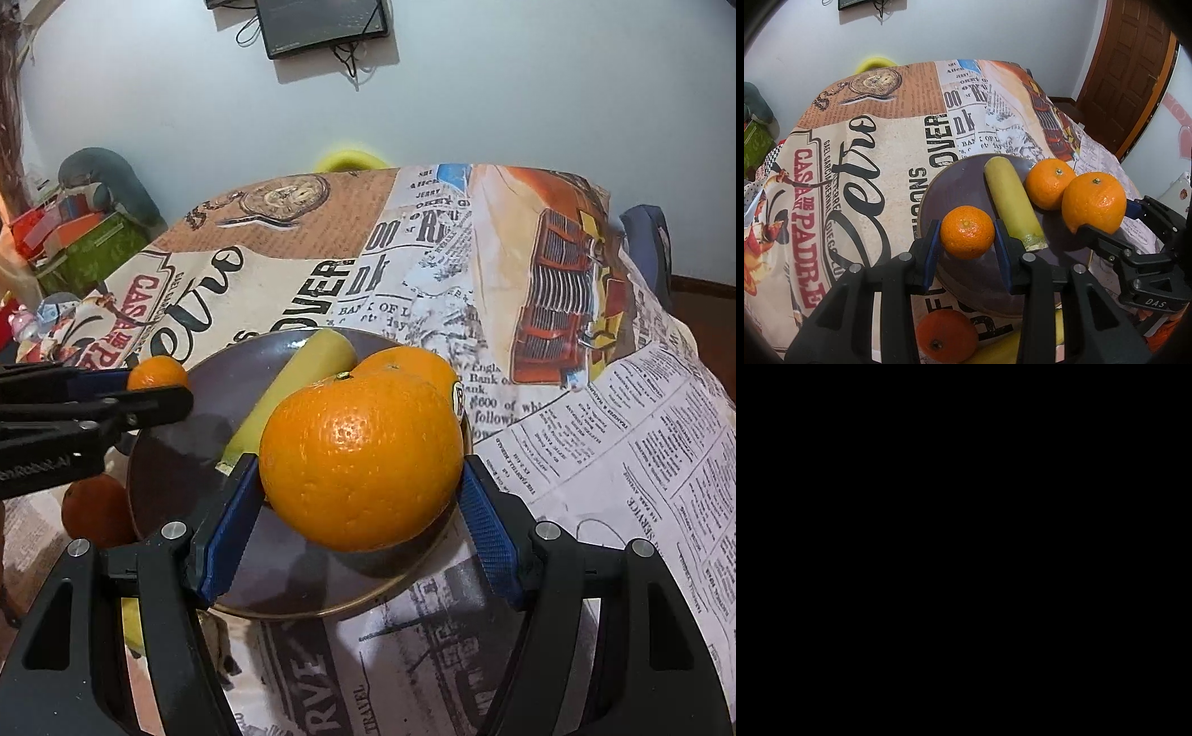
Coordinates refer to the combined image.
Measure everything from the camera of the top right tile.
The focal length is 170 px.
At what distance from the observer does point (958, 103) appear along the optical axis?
0.306m

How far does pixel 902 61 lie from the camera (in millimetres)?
851

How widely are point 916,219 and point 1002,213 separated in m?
0.088

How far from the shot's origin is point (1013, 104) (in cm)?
30.5

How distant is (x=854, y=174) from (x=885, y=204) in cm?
6.4

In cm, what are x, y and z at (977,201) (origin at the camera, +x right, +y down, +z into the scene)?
(0.9, 2.3, 18.5)

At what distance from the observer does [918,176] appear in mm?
209

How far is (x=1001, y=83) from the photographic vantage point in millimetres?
342

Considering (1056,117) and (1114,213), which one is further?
(1056,117)

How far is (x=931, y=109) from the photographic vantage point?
0.976 ft

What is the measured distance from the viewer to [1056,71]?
131.9 centimetres

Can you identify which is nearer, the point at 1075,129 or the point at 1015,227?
the point at 1015,227

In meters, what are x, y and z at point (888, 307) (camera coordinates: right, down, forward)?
(-0.029, 0.046, 0.044)

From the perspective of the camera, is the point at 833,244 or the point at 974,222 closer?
the point at 974,222

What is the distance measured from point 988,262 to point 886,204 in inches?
4.98

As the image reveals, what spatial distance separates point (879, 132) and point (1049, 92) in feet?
6.173

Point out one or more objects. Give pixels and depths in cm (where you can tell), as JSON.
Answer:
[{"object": "tablecloth", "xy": [869, 182], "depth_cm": 19.2}, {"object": "darker orange fruit", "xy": [945, 333]}, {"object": "small mandarin", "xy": [967, 232], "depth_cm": 10.0}, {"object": "dark round plate", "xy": [962, 179], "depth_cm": 19.5}, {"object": "large orange", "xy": [1093, 201], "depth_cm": 11.4}]

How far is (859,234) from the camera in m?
0.149
